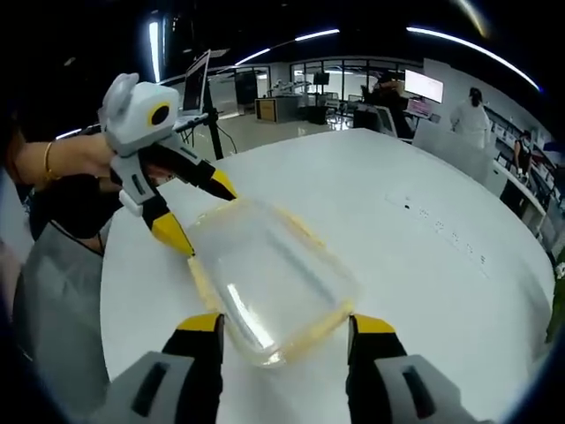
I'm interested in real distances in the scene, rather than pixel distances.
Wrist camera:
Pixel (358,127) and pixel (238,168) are 153 in apart.
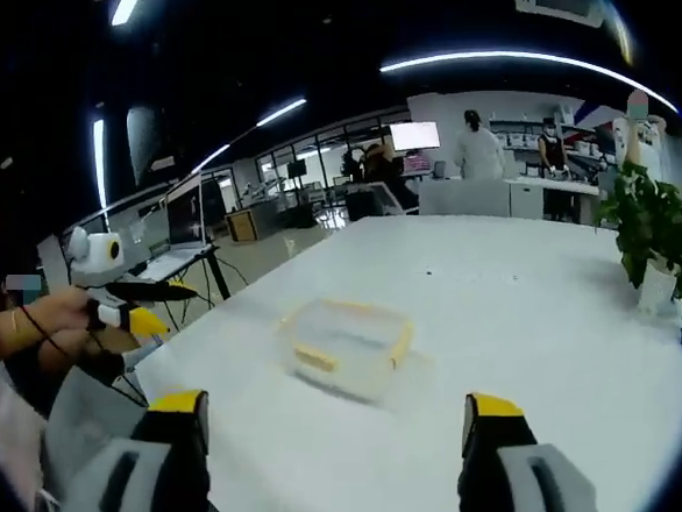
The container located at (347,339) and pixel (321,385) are 4 in apart.
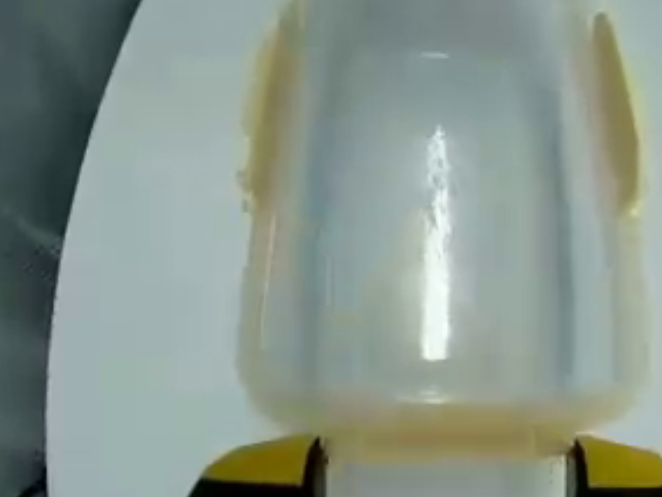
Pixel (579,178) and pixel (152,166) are 8 in apart.
